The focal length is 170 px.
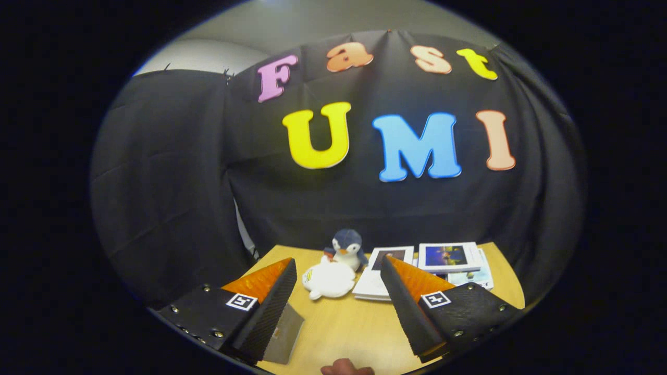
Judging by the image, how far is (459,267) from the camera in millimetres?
397

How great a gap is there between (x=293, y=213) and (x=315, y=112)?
0.605m

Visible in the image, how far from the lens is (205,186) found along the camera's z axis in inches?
33.42

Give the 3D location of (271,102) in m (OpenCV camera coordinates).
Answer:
(-0.376, -0.596, 0.790)

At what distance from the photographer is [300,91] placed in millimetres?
720

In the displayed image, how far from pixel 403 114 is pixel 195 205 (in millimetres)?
1235

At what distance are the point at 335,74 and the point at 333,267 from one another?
0.955 m

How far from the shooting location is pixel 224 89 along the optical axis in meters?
0.882

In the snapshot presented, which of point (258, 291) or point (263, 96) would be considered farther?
point (263, 96)

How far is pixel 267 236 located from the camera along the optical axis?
3.325 feet

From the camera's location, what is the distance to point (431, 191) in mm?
628

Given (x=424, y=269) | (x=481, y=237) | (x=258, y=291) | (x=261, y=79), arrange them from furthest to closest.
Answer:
(x=261, y=79) > (x=481, y=237) > (x=424, y=269) > (x=258, y=291)

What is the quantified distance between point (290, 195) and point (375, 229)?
470 millimetres

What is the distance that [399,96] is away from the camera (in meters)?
0.572

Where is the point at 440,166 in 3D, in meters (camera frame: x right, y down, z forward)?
(0.410, -0.125, 0.589)

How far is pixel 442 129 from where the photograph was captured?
0.547m

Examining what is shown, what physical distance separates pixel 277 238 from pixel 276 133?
70.3 centimetres

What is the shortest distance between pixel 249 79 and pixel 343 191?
1.131 metres

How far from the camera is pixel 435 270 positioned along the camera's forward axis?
43.0 cm

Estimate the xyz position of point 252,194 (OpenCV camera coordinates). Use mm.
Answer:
(-530, -1, 970)

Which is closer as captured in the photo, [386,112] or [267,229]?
[386,112]

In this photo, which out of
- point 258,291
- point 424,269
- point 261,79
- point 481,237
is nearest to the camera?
point 258,291

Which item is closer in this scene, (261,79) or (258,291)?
(258,291)
